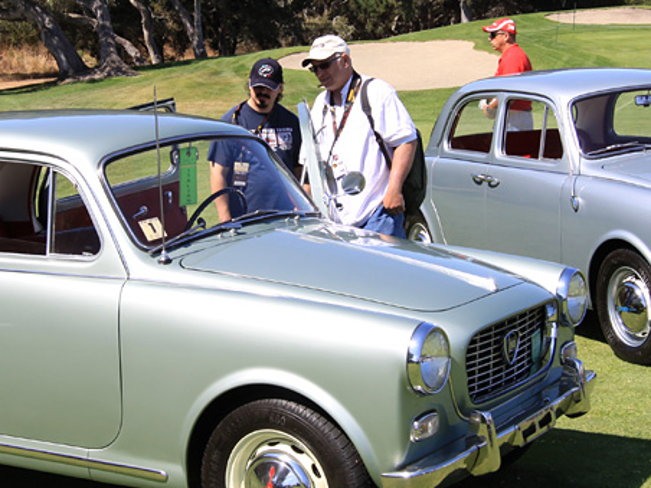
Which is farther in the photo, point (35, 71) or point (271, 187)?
point (35, 71)

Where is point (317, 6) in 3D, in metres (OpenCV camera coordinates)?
(-0.46, -14.00, 66.03)

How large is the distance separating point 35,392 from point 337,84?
2.77 meters

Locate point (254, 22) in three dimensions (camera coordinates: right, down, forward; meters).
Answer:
(-3.74, -11.63, 58.73)

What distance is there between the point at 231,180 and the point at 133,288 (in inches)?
38.5

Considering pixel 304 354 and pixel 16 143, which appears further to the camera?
pixel 16 143

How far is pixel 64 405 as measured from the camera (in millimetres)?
4549

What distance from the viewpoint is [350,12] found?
215 feet

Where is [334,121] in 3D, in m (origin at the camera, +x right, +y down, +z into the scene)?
(0.05, -0.72, 6.60)

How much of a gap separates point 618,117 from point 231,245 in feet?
13.6

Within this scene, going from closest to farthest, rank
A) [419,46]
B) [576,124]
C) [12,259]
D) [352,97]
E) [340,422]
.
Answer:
1. [340,422]
2. [12,259]
3. [352,97]
4. [576,124]
5. [419,46]

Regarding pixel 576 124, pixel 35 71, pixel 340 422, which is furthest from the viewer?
pixel 35 71

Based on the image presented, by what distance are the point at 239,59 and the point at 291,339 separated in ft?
111

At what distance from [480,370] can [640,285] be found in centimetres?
306

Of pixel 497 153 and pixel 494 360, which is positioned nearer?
pixel 494 360

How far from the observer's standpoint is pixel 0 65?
189ft

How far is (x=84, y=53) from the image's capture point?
2387 inches

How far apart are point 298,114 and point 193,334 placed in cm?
267

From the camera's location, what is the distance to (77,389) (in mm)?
4503

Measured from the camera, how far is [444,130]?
8770 millimetres

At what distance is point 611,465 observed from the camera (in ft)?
17.4

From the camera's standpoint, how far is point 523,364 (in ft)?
15.1

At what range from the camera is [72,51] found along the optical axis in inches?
1775
